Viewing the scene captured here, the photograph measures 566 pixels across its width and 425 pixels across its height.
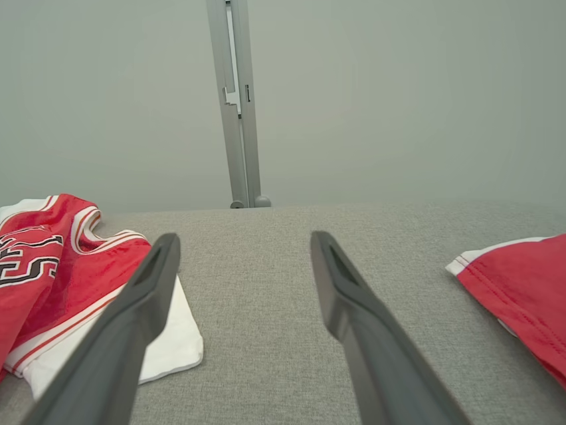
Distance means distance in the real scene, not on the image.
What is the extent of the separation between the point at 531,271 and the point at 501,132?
45.7 centimetres

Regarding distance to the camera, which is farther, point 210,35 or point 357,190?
point 357,190

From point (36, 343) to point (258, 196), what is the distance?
0.543 m

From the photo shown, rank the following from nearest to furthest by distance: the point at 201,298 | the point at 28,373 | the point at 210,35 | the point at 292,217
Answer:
the point at 28,373
the point at 201,298
the point at 292,217
the point at 210,35

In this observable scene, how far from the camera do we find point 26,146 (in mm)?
666

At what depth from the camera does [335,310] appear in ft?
0.288

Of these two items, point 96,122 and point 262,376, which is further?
point 96,122

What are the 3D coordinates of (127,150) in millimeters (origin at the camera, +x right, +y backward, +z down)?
(-340, -674, -136)

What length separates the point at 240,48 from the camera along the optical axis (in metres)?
0.586

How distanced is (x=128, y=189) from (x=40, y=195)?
241 mm

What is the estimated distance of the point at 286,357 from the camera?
0.240 metres

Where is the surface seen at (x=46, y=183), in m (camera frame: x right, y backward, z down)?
(-0.572, -0.710, -0.070)

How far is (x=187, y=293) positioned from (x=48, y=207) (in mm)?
255

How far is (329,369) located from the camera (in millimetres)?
233

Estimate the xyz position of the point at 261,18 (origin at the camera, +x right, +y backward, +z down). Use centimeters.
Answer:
(-3.8, -56.3, -33.4)

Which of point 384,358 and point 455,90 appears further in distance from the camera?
point 455,90

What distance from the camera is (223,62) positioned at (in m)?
0.595

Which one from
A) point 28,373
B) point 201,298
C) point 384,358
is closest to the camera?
point 384,358

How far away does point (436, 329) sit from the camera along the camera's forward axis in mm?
266

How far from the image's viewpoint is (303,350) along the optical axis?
9.62 inches

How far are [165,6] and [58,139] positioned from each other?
37.3 cm

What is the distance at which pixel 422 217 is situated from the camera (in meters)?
0.422

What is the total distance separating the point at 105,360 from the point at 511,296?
0.293m
